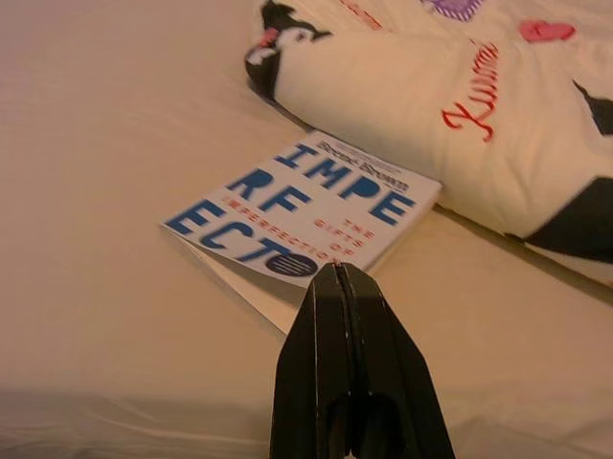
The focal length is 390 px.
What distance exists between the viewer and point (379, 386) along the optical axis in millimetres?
67

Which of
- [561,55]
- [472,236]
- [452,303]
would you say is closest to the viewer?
[452,303]

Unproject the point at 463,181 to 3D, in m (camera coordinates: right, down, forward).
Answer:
(0.125, -0.035, 0.316)

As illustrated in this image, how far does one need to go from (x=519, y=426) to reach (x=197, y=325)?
0.209m

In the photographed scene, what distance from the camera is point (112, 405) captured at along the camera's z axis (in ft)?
0.744

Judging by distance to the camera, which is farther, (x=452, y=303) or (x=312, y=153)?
(x=312, y=153)

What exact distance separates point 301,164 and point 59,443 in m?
0.254

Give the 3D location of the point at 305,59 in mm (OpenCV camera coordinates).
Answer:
(-3, -156, 371)

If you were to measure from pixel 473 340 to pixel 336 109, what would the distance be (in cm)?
22.4

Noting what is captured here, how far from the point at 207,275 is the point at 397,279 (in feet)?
0.442

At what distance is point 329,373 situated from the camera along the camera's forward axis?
0.069 m

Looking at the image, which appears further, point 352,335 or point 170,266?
point 170,266

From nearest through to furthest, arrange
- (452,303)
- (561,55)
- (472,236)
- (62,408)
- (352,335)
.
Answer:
(352,335), (62,408), (452,303), (472,236), (561,55)

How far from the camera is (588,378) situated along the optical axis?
0.260 metres

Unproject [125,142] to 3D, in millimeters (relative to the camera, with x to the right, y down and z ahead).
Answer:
(-166, -76, 359)

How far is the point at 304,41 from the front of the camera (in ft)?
1.254

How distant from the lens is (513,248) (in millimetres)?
325

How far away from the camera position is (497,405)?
0.797ft

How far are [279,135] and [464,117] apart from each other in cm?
16.6

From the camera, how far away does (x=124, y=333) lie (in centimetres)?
23.8

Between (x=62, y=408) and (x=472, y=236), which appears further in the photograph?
(x=472, y=236)

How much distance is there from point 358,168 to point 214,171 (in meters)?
0.125

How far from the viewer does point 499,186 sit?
302 millimetres
